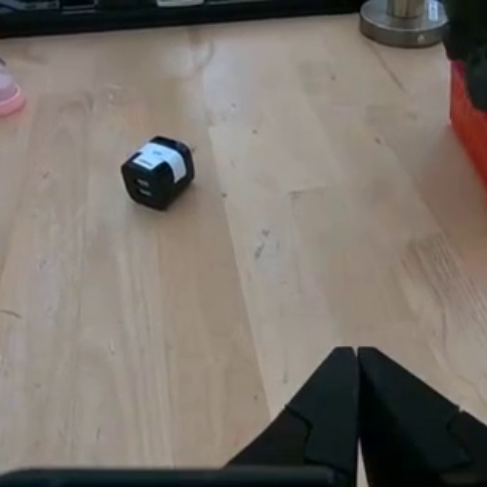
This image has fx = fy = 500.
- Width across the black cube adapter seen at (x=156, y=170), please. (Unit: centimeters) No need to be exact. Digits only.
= 5
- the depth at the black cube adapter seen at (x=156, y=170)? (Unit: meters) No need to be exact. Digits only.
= 0.32
